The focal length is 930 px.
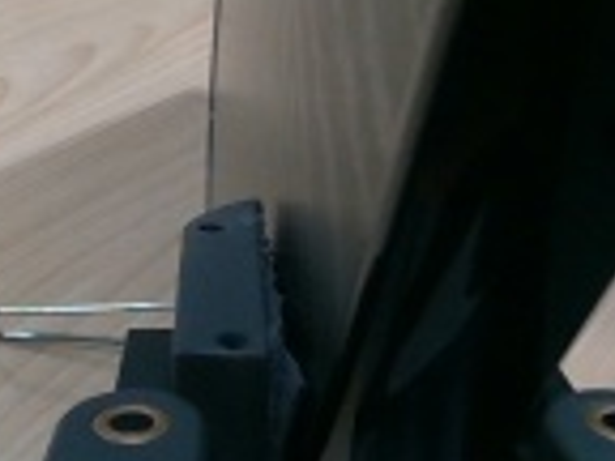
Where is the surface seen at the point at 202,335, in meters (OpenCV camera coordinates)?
(-0.010, 0.010, 0.085)

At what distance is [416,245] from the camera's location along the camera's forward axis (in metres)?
0.063

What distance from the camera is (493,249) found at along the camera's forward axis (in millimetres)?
62

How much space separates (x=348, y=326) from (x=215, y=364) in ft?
0.054

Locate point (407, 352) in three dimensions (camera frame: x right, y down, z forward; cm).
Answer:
(0.7, 0.9, 6.9)

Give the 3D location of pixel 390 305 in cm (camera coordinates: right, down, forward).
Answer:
(0.6, 0.5, 6.7)

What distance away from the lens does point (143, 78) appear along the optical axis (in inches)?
15.88

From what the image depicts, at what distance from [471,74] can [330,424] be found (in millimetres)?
33

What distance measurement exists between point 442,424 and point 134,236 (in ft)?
0.933

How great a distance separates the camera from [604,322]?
0.441 metres

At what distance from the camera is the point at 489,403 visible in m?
0.070

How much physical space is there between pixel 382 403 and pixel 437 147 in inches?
0.93

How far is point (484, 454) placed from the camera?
74 millimetres

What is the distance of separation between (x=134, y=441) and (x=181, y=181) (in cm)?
30.8

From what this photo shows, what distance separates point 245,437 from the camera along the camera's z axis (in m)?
0.083

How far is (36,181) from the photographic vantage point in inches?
13.47

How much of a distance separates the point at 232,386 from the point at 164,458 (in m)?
0.013

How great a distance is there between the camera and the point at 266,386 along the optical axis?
8.3 centimetres
